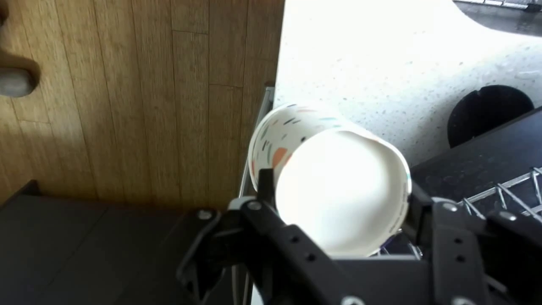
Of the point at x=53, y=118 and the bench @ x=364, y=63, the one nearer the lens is the bench @ x=364, y=63.
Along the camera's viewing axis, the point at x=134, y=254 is 122.8 centimetres out.
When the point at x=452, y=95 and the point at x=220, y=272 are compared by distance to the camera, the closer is the point at x=220, y=272.
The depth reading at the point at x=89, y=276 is 110.3 centimetres.
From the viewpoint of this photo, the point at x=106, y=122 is 136.1 centimetres away.
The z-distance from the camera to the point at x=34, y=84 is 127.4 centimetres.
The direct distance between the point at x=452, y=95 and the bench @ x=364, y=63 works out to 9.3 centimetres.
